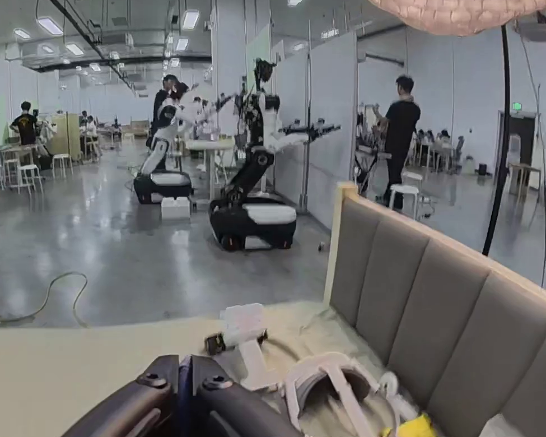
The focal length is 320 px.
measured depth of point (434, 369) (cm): 58
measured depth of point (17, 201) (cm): 360
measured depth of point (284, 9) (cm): 695
